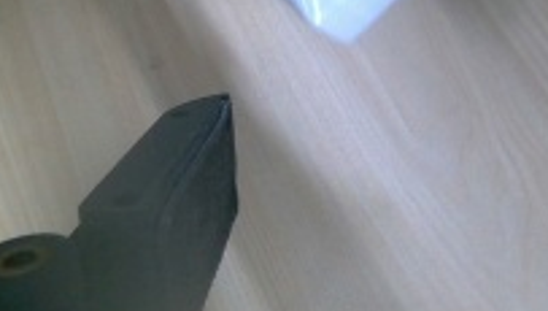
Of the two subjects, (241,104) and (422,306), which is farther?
(241,104)

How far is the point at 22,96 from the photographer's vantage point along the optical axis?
0.253 metres

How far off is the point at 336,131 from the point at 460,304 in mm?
80

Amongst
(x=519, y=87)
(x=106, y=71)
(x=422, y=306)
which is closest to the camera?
(x=422, y=306)

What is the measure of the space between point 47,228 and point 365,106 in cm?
12.7

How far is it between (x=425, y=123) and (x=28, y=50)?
0.551ft

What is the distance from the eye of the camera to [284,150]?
0.234m

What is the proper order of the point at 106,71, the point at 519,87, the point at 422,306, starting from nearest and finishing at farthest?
the point at 422,306 → the point at 519,87 → the point at 106,71

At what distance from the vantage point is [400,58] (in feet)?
0.797

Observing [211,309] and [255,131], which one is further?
[255,131]

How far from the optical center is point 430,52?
0.796ft

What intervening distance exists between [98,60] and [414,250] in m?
0.150

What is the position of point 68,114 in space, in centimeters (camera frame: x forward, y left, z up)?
(24.8, 8.0, 1.7)

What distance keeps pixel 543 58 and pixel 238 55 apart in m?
0.131

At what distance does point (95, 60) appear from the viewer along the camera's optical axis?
256 millimetres

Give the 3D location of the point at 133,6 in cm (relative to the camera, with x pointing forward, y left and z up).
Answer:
(26.4, 6.0, 6.5)

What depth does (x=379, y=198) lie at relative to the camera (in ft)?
0.732

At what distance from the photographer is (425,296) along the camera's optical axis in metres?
0.209

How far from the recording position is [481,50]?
0.790 ft

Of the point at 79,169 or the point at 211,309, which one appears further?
the point at 79,169

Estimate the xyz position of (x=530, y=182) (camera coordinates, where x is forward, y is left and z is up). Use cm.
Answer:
(21.9, -10.0, -1.1)

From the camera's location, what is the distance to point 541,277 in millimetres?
207

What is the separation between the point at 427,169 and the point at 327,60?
62 millimetres
